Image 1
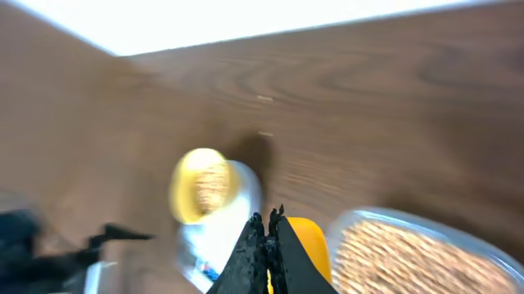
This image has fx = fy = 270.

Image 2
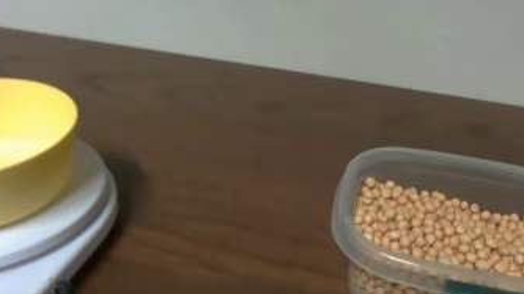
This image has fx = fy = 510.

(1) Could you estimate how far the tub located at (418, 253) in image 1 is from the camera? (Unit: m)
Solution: 0.251 meters
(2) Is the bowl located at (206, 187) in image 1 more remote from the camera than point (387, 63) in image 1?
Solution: Yes
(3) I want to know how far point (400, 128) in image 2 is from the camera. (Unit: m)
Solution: 0.497 meters
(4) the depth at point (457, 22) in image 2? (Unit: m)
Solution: 0.537 meters
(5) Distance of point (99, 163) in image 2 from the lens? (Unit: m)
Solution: 0.371 meters
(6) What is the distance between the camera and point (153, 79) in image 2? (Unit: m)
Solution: 0.584 meters
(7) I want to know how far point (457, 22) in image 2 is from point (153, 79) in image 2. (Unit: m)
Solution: 0.339 meters
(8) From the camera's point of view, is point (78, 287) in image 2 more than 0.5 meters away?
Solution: No
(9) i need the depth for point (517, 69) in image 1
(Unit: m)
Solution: 0.282 meters
